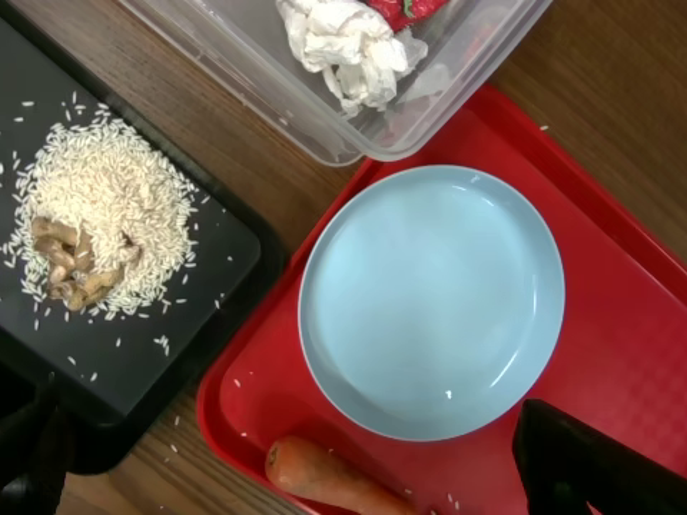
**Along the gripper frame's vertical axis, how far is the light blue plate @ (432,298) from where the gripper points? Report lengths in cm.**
Down by 9.5 cm

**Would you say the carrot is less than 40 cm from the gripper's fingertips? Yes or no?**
Yes

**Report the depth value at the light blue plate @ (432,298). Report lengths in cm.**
32.5 cm

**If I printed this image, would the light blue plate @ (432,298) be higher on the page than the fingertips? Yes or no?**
Yes

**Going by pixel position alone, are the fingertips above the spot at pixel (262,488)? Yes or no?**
Yes

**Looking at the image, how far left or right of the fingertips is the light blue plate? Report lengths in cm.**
Right by 9.8 cm

